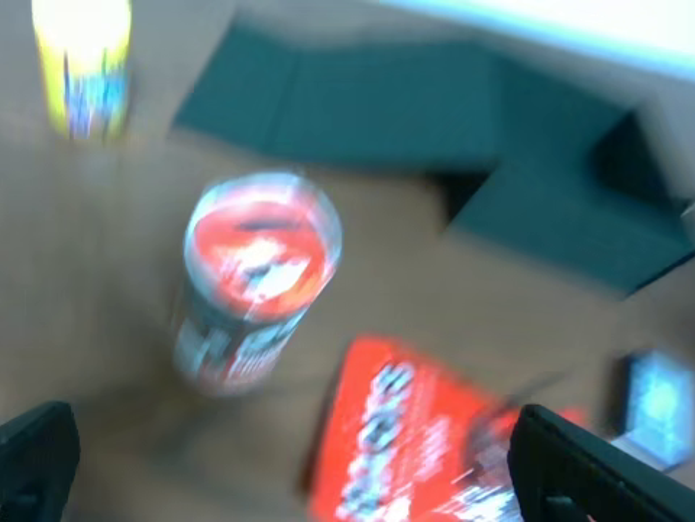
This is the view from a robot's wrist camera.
| gripper tip distance to the can located at x=262, y=238 | 0.13 metres |
